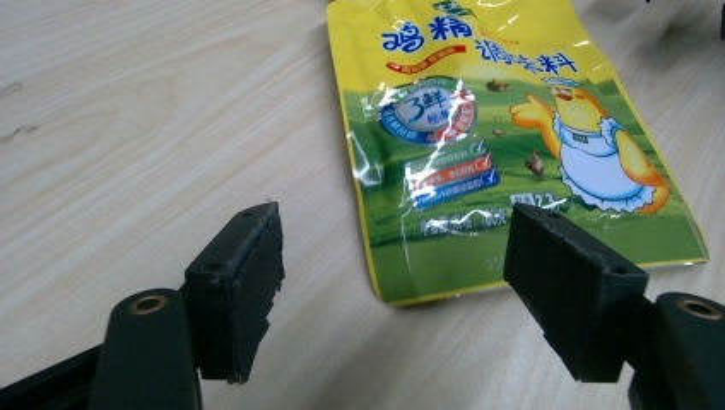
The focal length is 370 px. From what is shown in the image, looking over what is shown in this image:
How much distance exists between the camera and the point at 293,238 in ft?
0.465

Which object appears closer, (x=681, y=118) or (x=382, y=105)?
(x=382, y=105)

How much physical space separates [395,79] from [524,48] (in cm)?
8.4

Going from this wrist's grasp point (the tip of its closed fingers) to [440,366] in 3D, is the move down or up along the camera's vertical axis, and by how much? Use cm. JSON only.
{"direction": "down", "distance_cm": 4.7}

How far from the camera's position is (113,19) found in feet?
0.626

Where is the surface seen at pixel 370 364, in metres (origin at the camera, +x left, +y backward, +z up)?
(-0.002, -0.122, -0.053)

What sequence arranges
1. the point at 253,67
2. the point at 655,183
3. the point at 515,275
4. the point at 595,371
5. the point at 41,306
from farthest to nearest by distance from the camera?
the point at 253,67
the point at 655,183
the point at 41,306
the point at 515,275
the point at 595,371

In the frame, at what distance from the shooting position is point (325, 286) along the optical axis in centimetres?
13.4

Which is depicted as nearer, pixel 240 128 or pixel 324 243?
pixel 324 243

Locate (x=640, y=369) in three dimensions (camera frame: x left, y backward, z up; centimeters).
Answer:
(-4.8, -6.4, -2.8)

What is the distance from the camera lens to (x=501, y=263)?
0.130m

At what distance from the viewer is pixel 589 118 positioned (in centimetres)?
16.5

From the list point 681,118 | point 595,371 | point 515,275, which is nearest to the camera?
point 595,371

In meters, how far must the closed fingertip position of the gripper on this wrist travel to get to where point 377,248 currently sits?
0.025

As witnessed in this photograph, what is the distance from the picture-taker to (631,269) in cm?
6.7

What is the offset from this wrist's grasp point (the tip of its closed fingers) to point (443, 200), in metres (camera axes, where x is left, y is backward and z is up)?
(-0.020, -0.024, 0.009)

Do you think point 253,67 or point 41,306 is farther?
point 253,67

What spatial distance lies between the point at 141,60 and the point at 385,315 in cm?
16.6

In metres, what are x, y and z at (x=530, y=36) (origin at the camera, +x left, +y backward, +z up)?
(-0.096, -0.211, 0.097)

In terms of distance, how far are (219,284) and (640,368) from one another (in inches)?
2.92

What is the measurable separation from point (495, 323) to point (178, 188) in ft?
0.430

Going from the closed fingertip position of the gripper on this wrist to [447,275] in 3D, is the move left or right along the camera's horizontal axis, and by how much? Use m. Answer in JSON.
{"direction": "right", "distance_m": 0.020}

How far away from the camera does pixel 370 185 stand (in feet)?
0.480

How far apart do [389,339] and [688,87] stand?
245 millimetres

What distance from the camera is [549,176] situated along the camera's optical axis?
0.144 metres

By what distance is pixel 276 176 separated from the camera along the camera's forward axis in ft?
0.508

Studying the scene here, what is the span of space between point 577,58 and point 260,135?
171mm
